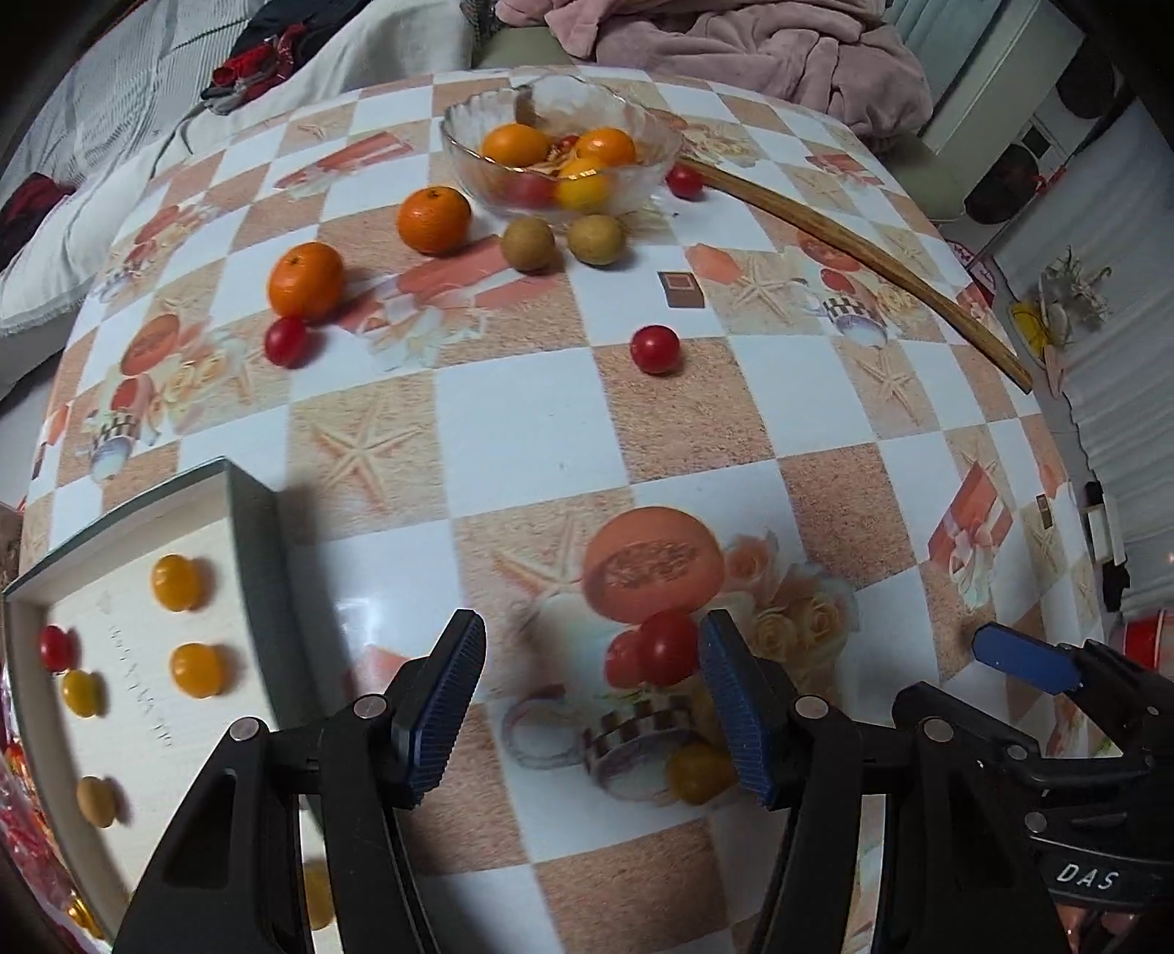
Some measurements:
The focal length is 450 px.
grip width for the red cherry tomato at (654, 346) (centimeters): 2.1
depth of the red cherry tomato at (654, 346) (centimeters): 17.0
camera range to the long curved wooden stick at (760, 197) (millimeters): 234
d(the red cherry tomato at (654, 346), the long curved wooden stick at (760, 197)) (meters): 0.177
